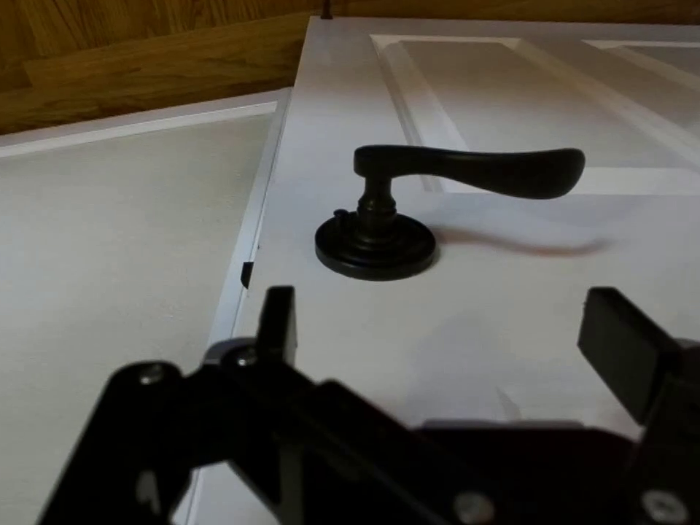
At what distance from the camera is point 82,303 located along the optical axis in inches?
21.55

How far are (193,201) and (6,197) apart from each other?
35.5 centimetres

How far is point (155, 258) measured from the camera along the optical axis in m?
0.608

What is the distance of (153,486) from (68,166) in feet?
3.268

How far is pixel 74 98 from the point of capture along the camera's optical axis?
1135mm

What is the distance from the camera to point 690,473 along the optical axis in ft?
0.248

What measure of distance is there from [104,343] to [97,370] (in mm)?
37

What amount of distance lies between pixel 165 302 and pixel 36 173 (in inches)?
22.89

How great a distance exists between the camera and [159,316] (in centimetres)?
50.9

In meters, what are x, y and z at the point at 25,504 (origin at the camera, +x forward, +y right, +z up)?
(0.346, -0.212, -0.158)

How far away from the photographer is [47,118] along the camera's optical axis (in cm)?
115.4

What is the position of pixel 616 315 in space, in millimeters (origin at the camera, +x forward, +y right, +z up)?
(143, 71, -14)

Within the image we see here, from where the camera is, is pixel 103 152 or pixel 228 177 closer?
pixel 228 177

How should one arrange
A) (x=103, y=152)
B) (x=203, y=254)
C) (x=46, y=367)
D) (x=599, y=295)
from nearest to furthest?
(x=599, y=295) < (x=46, y=367) < (x=203, y=254) < (x=103, y=152)

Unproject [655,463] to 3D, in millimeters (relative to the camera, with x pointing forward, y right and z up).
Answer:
(77, 44, -29)

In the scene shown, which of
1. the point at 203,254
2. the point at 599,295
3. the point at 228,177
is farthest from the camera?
the point at 228,177

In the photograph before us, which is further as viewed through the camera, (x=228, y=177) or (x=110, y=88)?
(x=110, y=88)

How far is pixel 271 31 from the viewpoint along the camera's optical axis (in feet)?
3.560

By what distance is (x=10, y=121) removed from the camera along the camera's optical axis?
1152 millimetres

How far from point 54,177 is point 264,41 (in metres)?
0.489

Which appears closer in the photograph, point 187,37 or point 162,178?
point 162,178

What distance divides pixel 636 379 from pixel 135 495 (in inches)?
4.60

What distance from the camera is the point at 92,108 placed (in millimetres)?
1147
